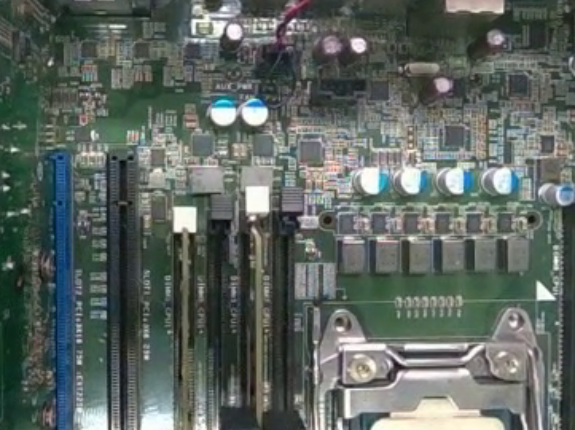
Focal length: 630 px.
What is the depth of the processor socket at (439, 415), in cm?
19.7
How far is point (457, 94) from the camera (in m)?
0.199
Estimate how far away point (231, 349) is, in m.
0.194
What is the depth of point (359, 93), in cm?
19.7
